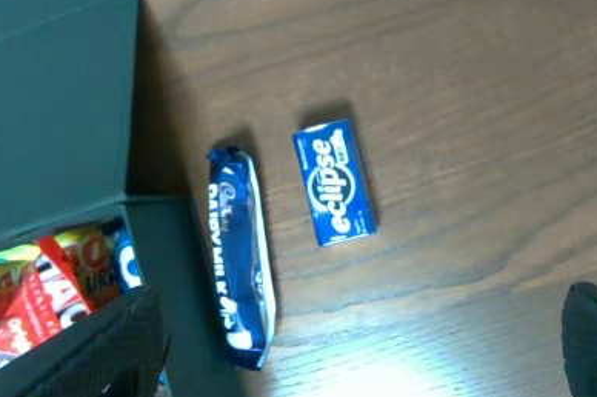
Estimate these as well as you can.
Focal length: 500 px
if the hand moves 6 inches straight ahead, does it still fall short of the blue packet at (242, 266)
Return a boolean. True
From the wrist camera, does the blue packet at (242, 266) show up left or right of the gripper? left
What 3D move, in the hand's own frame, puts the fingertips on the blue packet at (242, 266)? 3.0 inches left; 5.6 inches down; 7.6 inches forward
